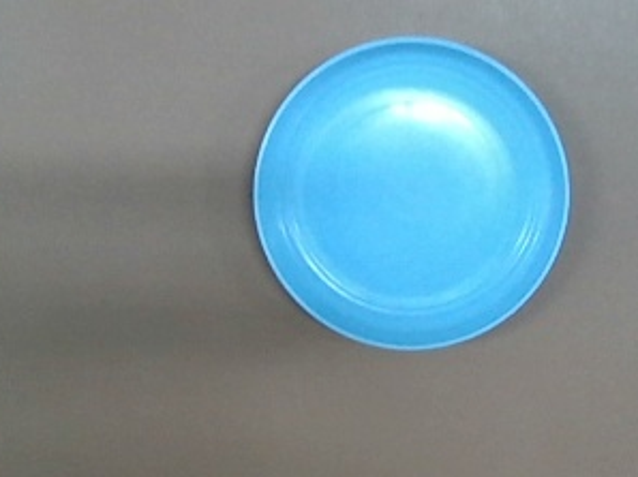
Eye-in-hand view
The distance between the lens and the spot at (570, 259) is 0.53 m.
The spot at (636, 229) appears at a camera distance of 0.52 m.
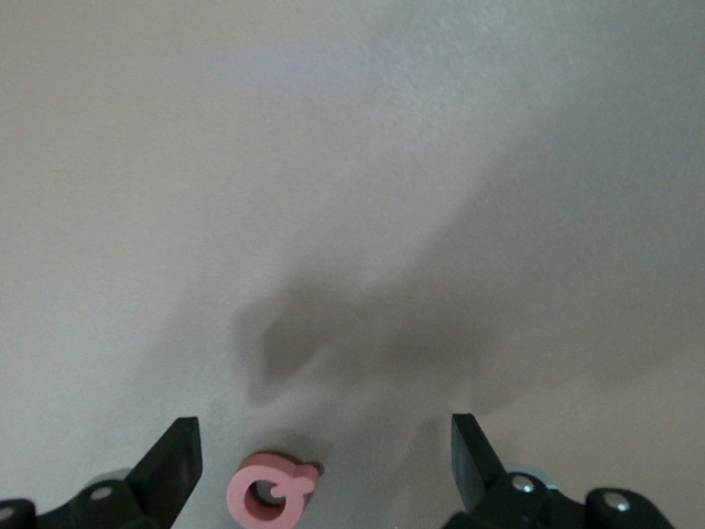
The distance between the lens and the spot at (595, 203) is 0.16 m.
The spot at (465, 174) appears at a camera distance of 0.16 m.
